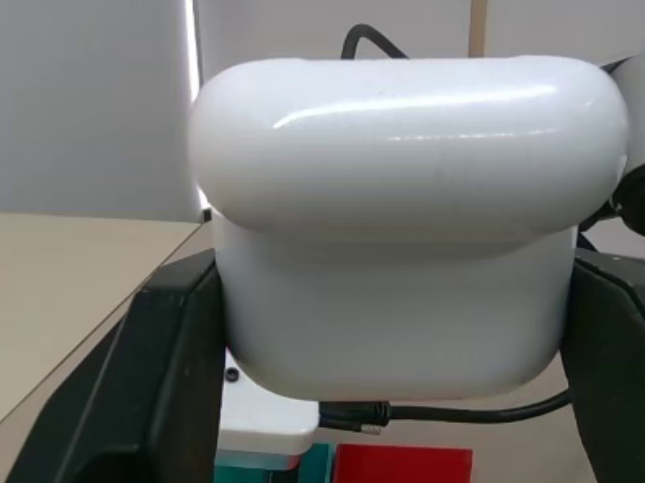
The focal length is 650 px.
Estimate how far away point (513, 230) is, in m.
0.077
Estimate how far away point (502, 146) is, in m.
0.072
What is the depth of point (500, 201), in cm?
7.4
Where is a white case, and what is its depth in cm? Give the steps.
Pixel: (400, 234)
Endpoints: (214, 231), (575, 226)
Size in the image = sqrt((575 - 214)^2 + (231 - 226)^2) = 361 px
True size: about 4.6 cm
Depth = focal length * true size / size in the image = 650 * 4.6 / 361 = 8.3 cm
